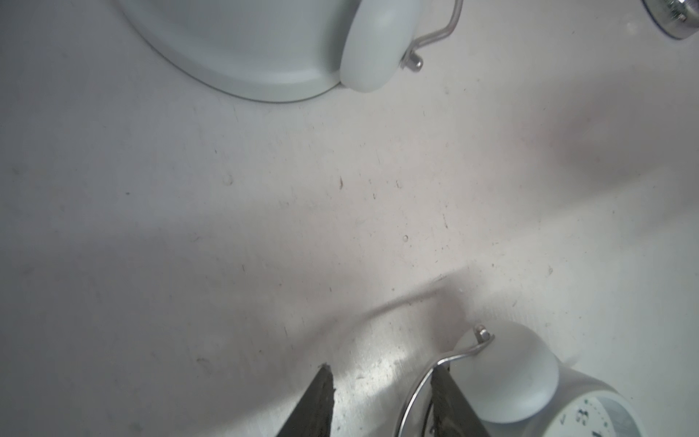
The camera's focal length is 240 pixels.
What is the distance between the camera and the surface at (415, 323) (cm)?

14.4 centimetres

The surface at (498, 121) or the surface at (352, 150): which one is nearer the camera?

the surface at (352, 150)

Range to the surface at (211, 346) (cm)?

10.9 centimetres

